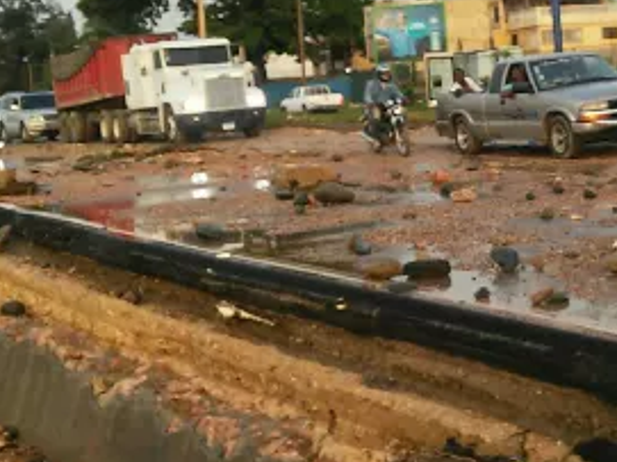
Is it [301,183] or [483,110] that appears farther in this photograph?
[483,110]

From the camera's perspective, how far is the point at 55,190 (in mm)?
20543

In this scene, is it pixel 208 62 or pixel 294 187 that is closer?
pixel 294 187

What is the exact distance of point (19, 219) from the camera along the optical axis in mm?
13254

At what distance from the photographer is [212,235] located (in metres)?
12.2

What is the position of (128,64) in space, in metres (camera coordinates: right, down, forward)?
(-4.60, -4.32, 34.13)

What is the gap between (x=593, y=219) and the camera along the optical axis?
11555mm

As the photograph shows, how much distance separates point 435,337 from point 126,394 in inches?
90.0

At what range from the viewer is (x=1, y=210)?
13812mm

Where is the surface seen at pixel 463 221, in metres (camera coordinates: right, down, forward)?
(1.46, -0.08, 12.19)

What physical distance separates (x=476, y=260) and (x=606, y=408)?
4.45 metres

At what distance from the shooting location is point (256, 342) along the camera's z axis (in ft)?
25.7

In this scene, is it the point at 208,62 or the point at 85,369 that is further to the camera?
the point at 208,62

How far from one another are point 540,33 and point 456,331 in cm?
6859

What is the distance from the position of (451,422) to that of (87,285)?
5167mm

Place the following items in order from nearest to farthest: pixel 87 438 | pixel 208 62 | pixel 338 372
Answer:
pixel 338 372 → pixel 87 438 → pixel 208 62

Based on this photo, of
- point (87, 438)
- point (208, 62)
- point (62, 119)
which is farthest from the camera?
point (62, 119)

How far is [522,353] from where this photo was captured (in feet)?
19.4

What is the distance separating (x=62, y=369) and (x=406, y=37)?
57.2 meters

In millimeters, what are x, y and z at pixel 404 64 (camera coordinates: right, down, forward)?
(4149, -7258, 56089)

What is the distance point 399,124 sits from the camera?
2246 centimetres

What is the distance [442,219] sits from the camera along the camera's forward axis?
41.0 feet

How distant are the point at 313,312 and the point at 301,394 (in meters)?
0.96
